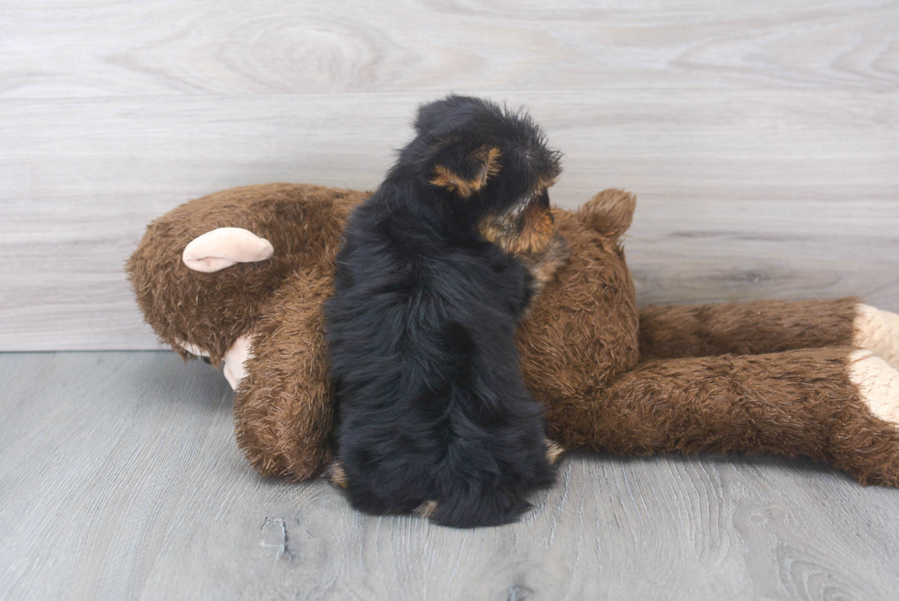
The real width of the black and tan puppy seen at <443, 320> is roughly 10.4 cm.
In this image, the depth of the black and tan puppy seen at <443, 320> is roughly 47.7 cm.
